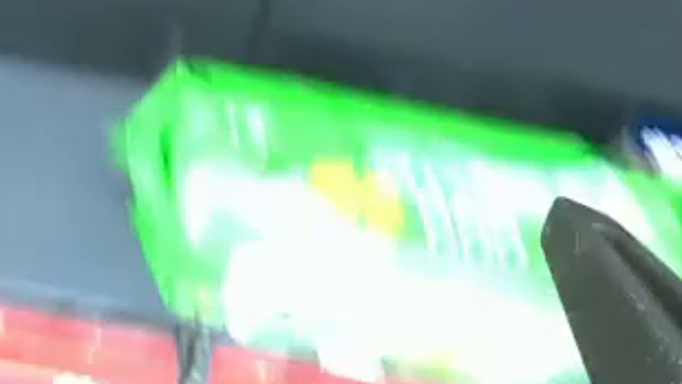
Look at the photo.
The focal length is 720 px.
(1) how far is it the green wipes pack at 433,261 to point 190,104
Solution: The green wipes pack at 433,261 and point 190,104 are 3.8 inches apart.
(2) Which has the lower depth value, the green wipes pack at 433,261 or point 210,25?
Solution: For the green wipes pack at 433,261 versus point 210,25, closer to the camera is the green wipes pack at 433,261.
(3) How far apart, point to point, are point 210,25 and point 160,296?
Solution: The straight-line distance between point 210,25 and point 160,296 is 6.9 inches.
(4) How much distance separates the camera from point 504,153?
Solution: Point 504,153 has a depth from the camera of 10.7 inches.
